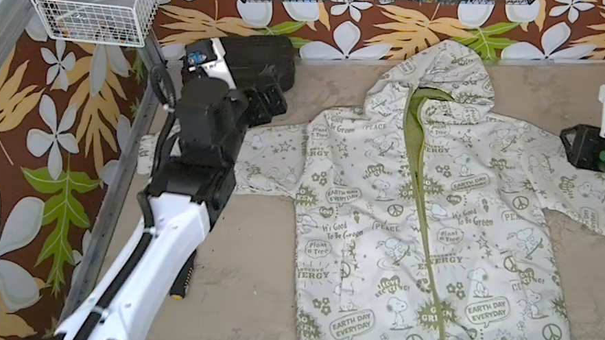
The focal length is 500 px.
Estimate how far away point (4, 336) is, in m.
0.743
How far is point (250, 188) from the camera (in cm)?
99.1
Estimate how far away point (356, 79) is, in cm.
120.6
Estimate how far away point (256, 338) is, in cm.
83.4
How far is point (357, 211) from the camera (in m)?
0.960
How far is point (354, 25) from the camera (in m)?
1.188
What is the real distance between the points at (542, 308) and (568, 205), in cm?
21.7
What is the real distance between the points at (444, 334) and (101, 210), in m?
0.723
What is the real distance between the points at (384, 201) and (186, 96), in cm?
50.2
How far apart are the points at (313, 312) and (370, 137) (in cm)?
39.0
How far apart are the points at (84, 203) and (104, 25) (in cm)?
36.9
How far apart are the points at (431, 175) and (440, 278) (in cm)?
21.4
